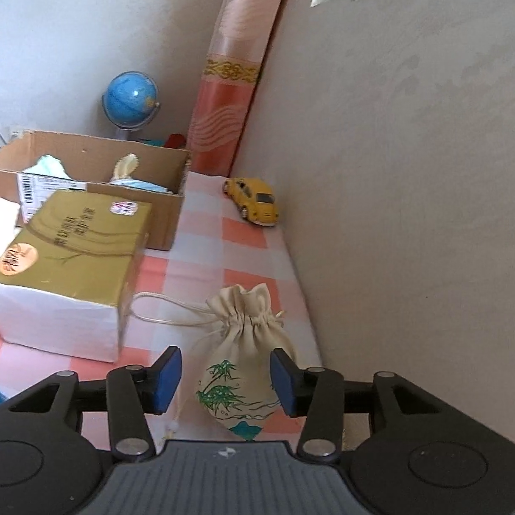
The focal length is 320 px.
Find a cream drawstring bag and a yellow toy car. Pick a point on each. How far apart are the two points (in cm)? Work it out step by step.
Cream drawstring bag: pixel (233, 388), depth: about 12.9 cm
Yellow toy car: pixel (253, 197), depth: about 40.2 cm
Gap across the image: about 15.9 cm
Depth gap = 40.2 - 12.9 = 27.3 cm
Straight-line distance = sqrt(gap across the image^2 + depth gap^2) = sqrt(15.9^2 + 27.3^2) = 31.6 cm
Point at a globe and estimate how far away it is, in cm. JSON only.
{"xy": [130, 97], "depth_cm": 90.2}
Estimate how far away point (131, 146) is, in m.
0.359
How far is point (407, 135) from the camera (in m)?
0.191
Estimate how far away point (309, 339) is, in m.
0.273
